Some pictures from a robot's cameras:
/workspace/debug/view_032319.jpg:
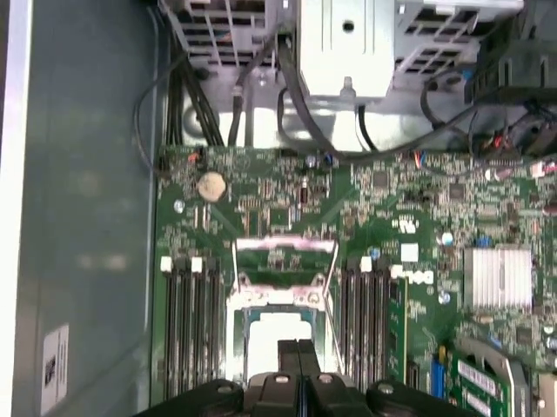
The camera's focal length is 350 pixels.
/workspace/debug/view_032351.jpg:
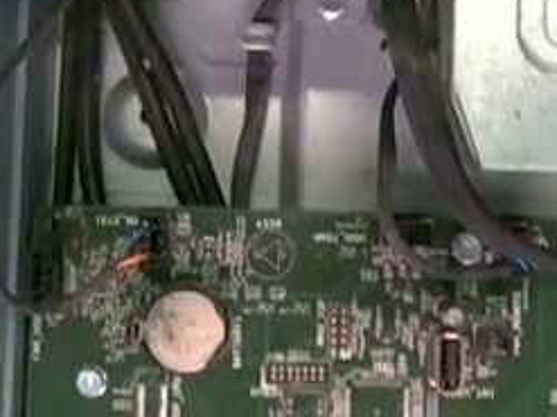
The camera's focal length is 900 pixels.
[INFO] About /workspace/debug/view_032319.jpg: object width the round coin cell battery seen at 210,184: 0.020 metres
